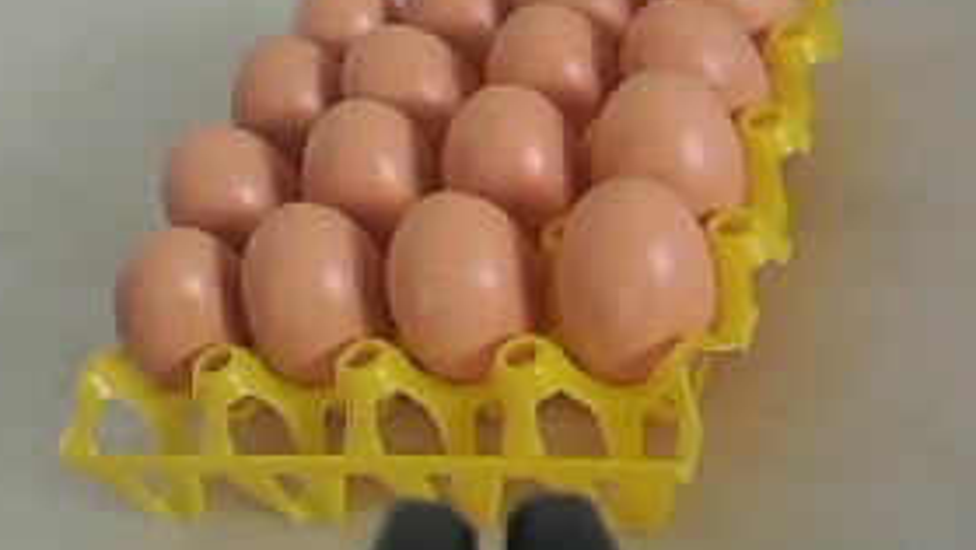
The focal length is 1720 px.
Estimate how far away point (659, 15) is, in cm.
54.4
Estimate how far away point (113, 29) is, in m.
0.824
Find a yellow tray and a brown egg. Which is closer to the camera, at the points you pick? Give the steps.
Yellow tray: at (292, 443), depth ≈ 49.6 cm
Brown egg: at (634, 275), depth ≈ 45.0 cm
Depths: 45.0 < 49.6
Closer to the camera: brown egg
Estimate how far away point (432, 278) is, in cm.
46.8
